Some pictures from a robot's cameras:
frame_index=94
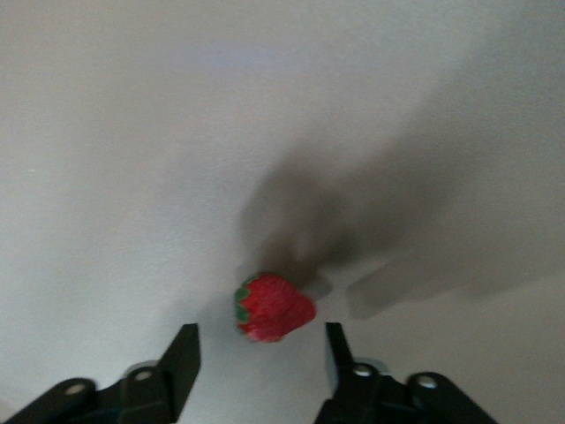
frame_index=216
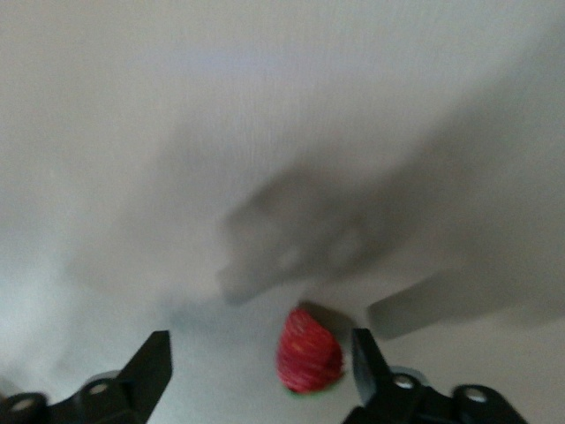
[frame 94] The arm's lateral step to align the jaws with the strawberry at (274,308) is 6 mm right.
